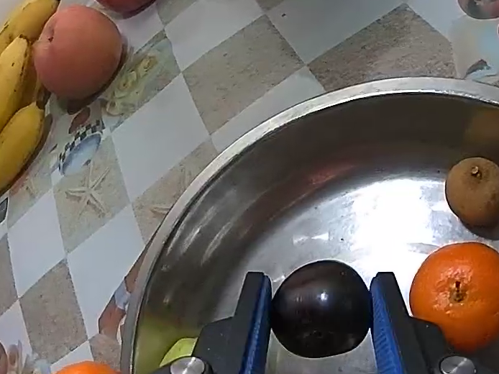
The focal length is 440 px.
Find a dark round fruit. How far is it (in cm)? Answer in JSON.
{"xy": [323, 308], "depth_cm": 11.4}
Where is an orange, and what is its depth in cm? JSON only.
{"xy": [462, 289], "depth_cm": 13.6}
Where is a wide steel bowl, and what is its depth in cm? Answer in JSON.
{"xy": [343, 175], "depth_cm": 19.7}
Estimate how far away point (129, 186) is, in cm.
25.5
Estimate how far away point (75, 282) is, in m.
0.25
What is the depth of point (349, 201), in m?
0.20
